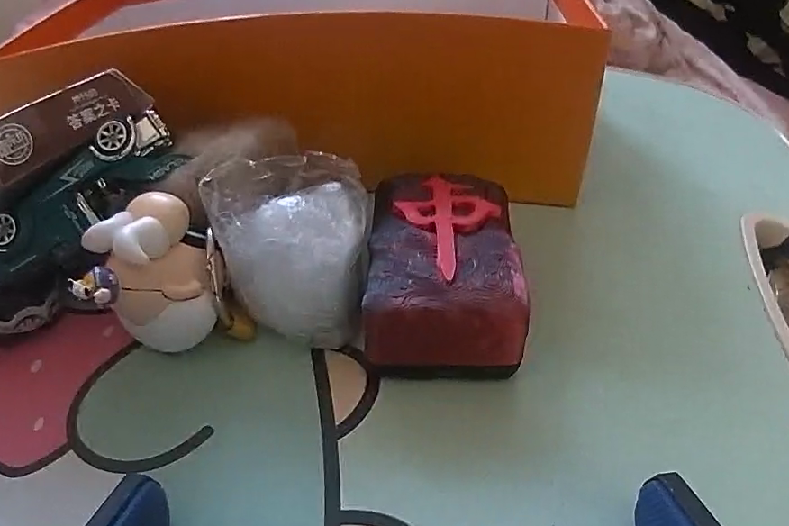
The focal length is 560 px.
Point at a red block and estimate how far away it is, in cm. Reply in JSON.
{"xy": [446, 295], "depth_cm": 12.3}
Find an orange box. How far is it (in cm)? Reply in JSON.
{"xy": [401, 59], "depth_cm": 15.6}
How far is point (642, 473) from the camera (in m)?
0.118
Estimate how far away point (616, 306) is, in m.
0.156
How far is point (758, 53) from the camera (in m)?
0.903
